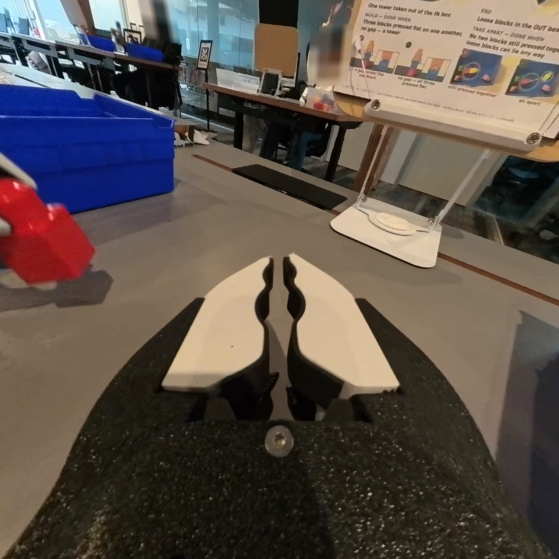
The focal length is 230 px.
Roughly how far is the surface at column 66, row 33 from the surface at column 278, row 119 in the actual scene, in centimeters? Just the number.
500.3
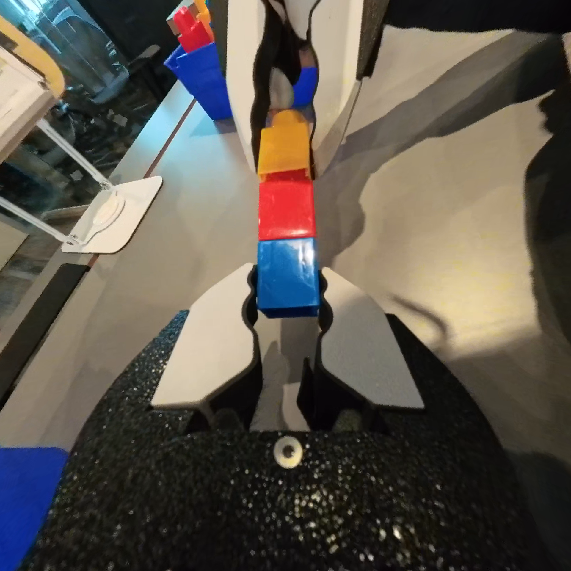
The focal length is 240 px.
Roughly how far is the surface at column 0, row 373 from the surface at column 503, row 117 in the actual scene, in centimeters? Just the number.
70.9
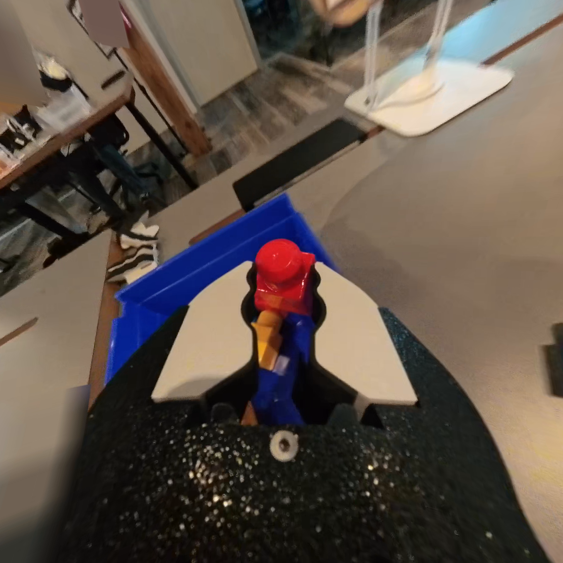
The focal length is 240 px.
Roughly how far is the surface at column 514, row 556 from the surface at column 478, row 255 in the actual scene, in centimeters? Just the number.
26.8
